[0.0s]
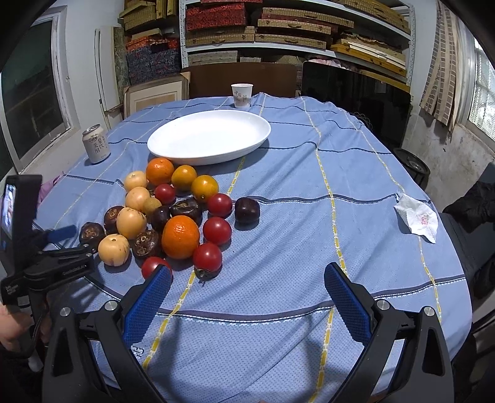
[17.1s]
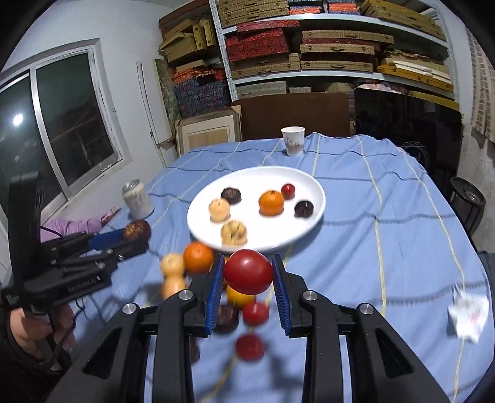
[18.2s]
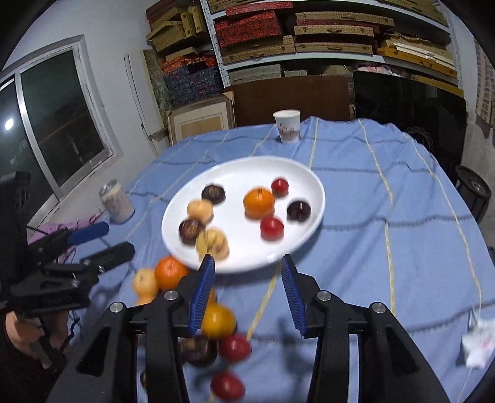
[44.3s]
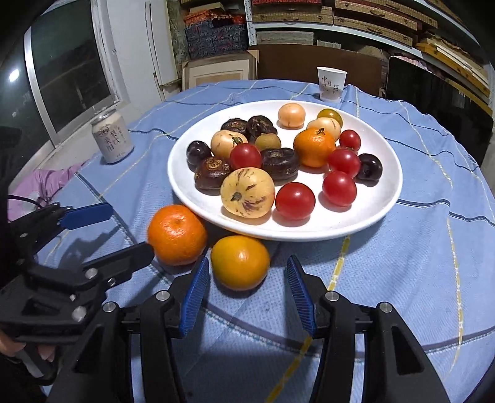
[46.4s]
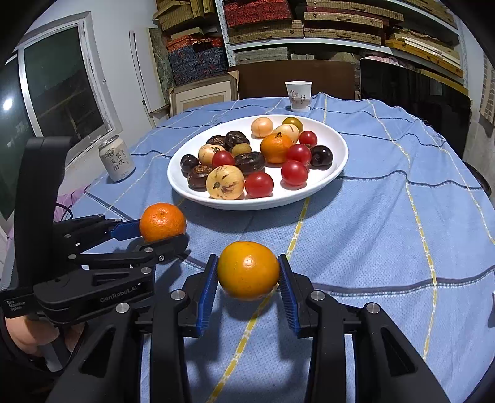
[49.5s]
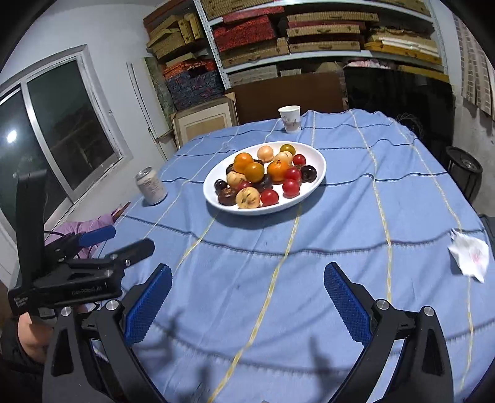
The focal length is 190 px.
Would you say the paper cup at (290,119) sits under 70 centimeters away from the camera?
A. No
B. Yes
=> B.
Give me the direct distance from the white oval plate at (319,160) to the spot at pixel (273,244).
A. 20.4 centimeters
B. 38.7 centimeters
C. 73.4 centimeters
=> A.
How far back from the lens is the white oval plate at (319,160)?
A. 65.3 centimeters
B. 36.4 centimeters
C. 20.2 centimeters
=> B.
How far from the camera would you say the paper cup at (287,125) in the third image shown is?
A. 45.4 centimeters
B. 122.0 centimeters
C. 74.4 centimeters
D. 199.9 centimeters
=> A.
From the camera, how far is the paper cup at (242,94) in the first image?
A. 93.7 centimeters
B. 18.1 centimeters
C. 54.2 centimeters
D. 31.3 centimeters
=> C.
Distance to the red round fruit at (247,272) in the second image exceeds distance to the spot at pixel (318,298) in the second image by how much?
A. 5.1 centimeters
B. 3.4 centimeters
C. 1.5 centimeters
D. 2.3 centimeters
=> B.
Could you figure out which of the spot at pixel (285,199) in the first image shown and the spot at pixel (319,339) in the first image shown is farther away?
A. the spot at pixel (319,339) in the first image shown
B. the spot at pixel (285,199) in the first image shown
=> B.
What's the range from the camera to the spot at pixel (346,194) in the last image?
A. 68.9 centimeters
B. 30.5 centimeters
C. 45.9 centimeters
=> B.
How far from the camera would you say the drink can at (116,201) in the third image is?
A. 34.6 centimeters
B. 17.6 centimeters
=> A.
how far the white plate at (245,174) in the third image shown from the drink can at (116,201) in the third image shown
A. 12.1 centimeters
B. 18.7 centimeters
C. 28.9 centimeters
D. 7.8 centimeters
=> C.
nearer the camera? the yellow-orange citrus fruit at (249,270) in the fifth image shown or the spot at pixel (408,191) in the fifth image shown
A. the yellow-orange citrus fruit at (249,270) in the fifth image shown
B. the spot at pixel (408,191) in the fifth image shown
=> A.
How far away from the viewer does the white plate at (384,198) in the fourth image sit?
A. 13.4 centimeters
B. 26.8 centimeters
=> A.
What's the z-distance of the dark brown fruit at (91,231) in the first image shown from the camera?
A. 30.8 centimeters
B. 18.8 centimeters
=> B.
